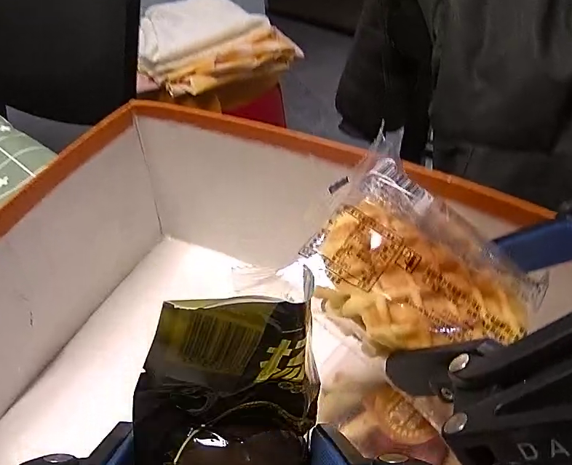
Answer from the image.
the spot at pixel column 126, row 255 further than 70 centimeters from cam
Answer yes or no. no
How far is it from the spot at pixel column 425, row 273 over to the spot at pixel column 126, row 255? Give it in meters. 0.229 meters
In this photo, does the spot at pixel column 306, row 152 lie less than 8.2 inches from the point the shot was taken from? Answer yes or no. no
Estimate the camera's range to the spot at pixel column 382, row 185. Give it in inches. 8.2 inches
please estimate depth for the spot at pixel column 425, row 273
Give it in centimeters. 19.1 centimeters
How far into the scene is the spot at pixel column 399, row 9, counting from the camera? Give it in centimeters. 65.9 centimeters
